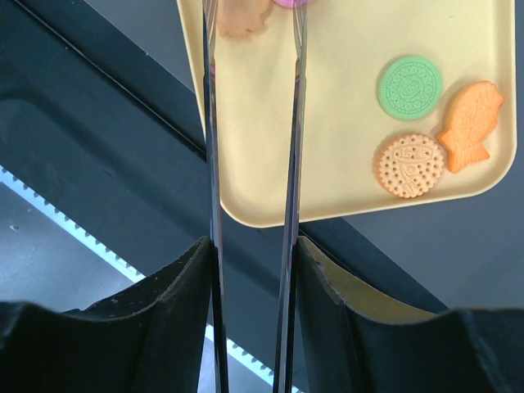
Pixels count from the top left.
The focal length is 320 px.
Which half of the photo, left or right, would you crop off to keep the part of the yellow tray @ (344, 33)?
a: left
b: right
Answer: a
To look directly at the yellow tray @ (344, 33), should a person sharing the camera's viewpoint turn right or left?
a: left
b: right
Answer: b
